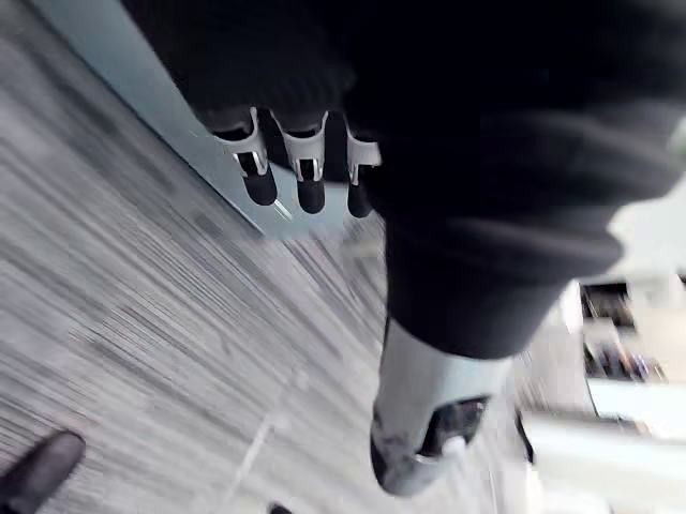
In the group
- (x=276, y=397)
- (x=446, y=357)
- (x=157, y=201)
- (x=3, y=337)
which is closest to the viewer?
(x=446, y=357)

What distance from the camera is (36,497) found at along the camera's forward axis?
1.413ft

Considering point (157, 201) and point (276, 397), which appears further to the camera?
point (276, 397)

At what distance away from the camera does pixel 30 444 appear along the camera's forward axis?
0.448 meters

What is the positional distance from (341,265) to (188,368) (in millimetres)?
533

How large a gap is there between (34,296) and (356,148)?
1.878ft

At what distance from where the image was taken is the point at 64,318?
490 mm

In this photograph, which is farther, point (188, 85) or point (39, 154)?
point (39, 154)

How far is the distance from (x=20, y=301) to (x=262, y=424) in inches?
19.92

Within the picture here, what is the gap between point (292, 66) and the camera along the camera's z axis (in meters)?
0.061

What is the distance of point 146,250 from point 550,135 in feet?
2.191

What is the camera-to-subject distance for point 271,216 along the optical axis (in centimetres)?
70.8

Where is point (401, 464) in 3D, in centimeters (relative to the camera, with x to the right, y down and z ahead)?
(1.8, 6.9, 11.3)

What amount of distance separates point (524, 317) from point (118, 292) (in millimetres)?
644

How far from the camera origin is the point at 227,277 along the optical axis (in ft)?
2.321

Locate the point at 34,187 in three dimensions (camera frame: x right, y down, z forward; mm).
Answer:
(-463, -118, 470)

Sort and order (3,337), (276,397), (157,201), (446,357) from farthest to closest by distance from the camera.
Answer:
(276,397), (157,201), (3,337), (446,357)

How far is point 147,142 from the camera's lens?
59.4cm

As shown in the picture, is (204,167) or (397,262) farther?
(204,167)

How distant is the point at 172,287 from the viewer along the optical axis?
2.011 feet

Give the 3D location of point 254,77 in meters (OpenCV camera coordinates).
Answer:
(-0.019, -0.039, 0.065)

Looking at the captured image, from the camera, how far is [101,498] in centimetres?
50.5

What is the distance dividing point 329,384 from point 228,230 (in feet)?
1.719
